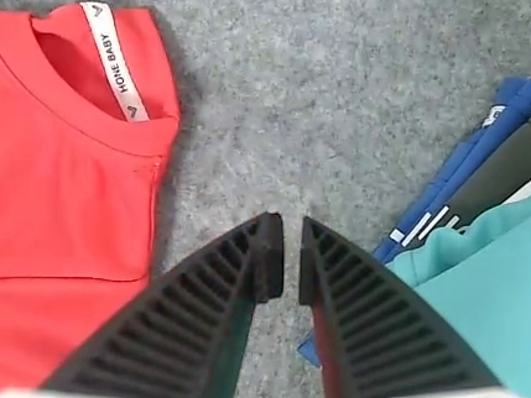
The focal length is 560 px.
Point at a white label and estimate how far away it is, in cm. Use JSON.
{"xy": [97, 12], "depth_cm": 23.7}
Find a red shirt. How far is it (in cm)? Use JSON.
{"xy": [47, 115], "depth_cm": 23.5}
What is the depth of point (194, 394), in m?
0.080
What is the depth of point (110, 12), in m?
0.239
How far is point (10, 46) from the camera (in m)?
0.228
